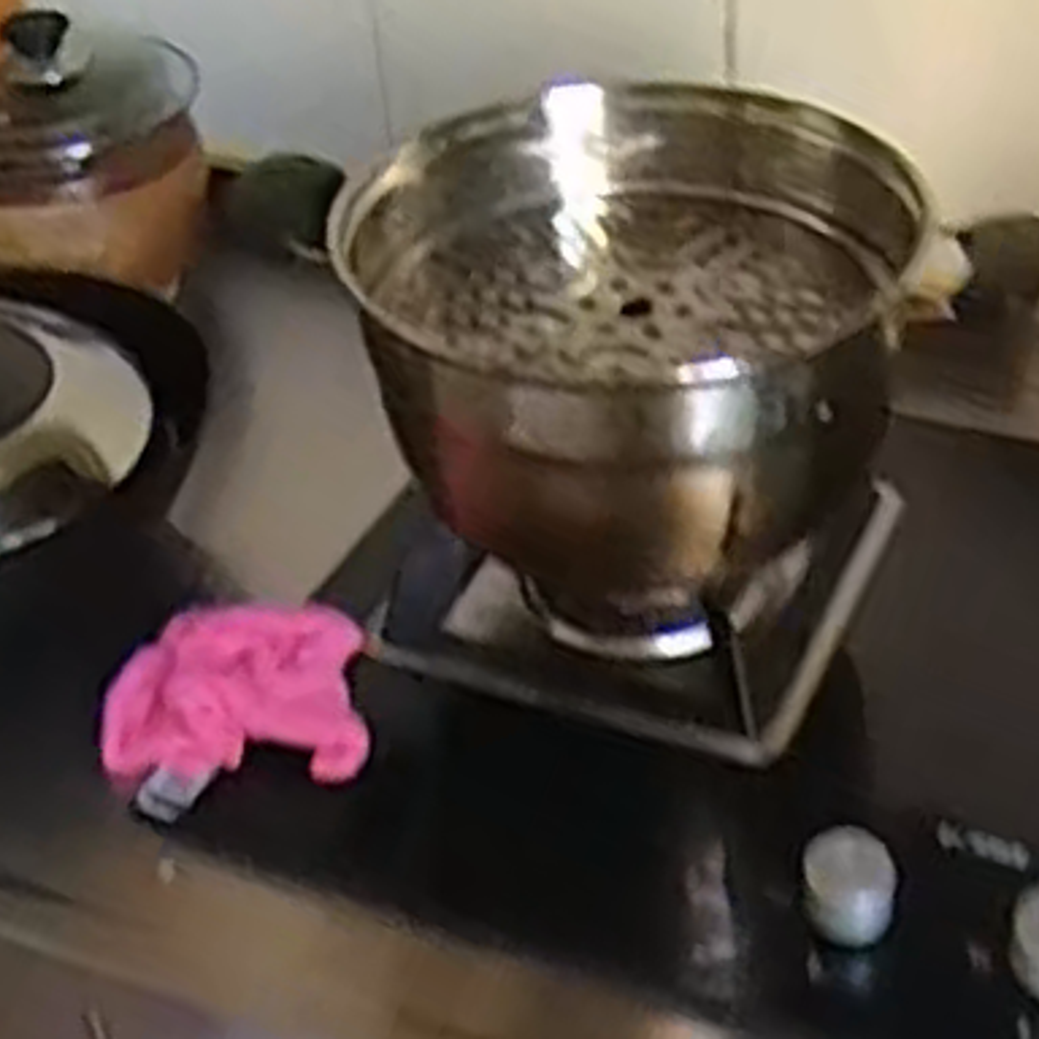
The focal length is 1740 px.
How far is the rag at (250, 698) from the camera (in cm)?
86.4
